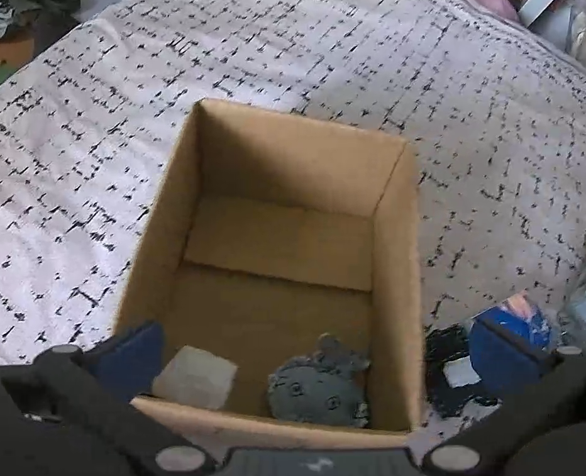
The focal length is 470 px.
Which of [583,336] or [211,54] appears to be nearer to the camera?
[583,336]

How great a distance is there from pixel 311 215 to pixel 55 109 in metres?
0.254

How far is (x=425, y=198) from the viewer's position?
0.405m

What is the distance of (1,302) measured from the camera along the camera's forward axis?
29.0 cm

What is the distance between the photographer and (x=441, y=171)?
1.393 ft

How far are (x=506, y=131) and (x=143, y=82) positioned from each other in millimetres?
392

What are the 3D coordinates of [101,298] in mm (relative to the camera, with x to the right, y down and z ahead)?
(-137, 45, 314)

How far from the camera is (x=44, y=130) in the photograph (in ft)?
1.202

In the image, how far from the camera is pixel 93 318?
1.001 feet

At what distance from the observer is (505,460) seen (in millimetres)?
61

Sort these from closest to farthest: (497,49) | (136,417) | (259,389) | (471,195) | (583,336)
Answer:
(136,417)
(259,389)
(583,336)
(471,195)
(497,49)

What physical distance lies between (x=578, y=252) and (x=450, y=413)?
0.240m

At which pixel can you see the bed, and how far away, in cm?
(72, 181), 35.4 cm

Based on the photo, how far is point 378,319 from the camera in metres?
0.313

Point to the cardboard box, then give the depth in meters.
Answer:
(396, 256), 0.293 meters

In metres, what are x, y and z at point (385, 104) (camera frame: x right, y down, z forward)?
(0.095, -0.138, 0.467)

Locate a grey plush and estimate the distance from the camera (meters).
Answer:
[317, 385], 0.280 meters

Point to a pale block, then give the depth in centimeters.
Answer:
[196,379], 26.6 centimeters

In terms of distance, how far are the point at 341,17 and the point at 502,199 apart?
30.9 centimetres

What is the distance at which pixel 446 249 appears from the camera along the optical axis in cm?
38.0

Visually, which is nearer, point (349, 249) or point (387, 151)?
point (387, 151)
